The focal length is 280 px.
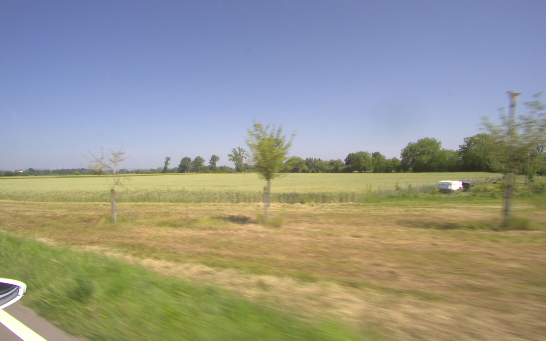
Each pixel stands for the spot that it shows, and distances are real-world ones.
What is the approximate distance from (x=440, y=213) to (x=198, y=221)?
1192cm

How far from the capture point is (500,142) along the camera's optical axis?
28.5 feet

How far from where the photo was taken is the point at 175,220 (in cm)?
1165

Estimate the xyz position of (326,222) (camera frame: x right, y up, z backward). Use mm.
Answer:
(2206, -1831, -11487)

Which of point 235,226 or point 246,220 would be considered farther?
point 246,220

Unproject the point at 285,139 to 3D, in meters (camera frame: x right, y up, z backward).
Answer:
(0.43, 1.24, -9.88)

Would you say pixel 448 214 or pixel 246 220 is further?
pixel 448 214

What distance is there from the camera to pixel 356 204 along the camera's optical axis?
58.2ft

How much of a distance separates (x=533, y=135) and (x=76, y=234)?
15999 millimetres

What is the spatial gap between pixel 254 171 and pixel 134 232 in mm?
4713

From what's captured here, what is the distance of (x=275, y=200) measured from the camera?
18816 millimetres

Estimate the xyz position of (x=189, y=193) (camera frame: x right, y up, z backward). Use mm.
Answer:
(-6108, -1280, -20363)

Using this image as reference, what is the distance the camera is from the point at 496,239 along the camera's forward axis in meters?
7.63

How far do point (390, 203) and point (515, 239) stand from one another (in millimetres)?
10532

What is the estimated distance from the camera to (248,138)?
33.3 feet

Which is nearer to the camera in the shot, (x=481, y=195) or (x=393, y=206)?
(x=393, y=206)

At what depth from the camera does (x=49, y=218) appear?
46.3 ft

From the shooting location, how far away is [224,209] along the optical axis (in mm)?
15904

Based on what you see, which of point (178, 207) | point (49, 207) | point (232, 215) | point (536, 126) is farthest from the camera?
point (49, 207)

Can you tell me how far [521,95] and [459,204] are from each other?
10.7 metres

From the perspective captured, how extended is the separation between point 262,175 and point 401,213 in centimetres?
838

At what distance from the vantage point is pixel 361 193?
63.0 feet

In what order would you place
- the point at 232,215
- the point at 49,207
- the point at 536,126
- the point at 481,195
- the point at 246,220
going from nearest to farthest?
the point at 536,126 → the point at 246,220 → the point at 232,215 → the point at 49,207 → the point at 481,195
